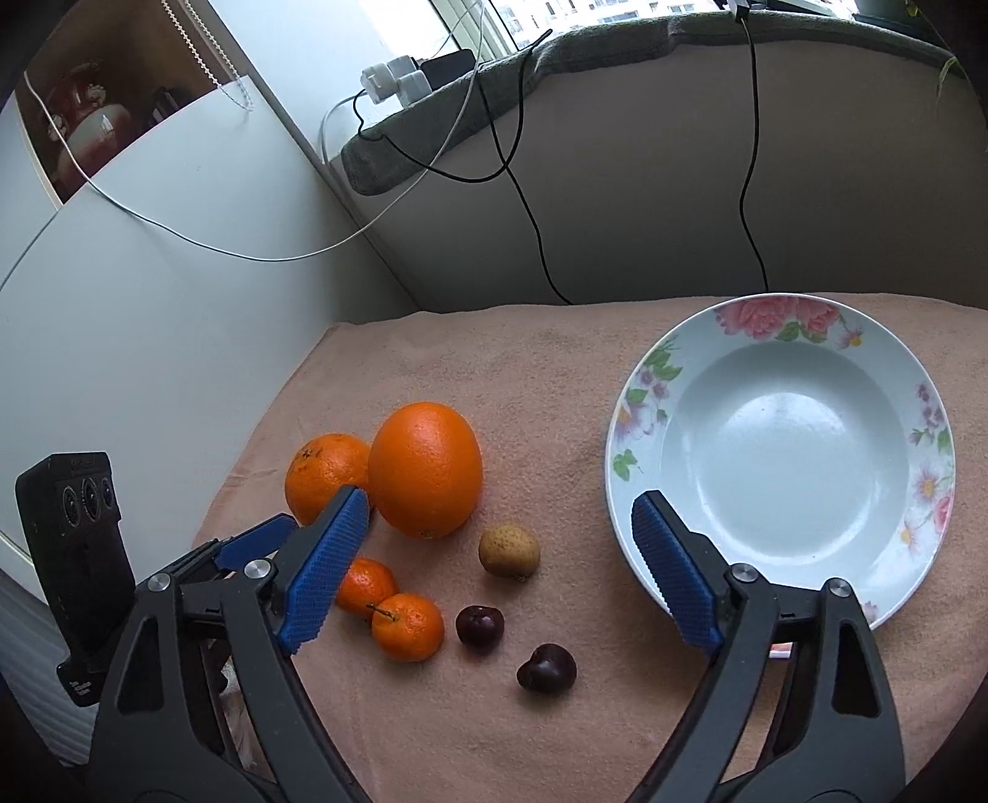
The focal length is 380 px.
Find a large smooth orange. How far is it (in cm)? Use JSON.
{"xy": [423, 467], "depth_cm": 18.2}
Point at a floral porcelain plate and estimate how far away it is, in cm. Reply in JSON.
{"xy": [787, 425], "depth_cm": 15.0}
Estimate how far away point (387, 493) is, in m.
0.18
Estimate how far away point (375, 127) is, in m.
0.36
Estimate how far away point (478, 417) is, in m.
0.26
